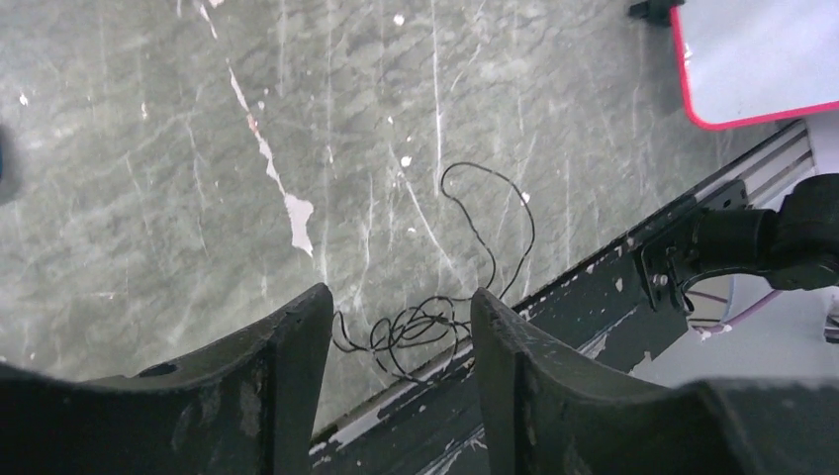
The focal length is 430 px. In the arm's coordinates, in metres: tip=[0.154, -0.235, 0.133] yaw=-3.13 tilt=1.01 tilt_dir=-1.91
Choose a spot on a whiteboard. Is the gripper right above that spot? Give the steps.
Whiteboard: at (756, 45)
Going straight down, the gripper lands at: (307, 273)
Gap right in the image ≈ 0.353 m
Gap up in the image ≈ 0.194 m
Image right, in the arm's axes = (cos(yaw), sin(yaw)) = (cos(-3.13), sin(-3.13)) = (-1.000, -0.012)
Image up, in the arm's axes = (-sin(yaw), cos(yaw)) = (0.012, -1.000)
Move = gap right · image right + gap up · image up = 0.353 · (-1.000, -0.012) + 0.194 · (0.012, -1.000) = (-0.351, -0.198) m
Target = tip + move = (0.154, -0.235) + (-0.351, -0.198) = (-0.197, -0.433) m
Distance to move = √((-0.351)² + (-0.198)²) = 0.403 m
Lined up (within 0.02 m)? 0.403 ≥ 0.02, so no
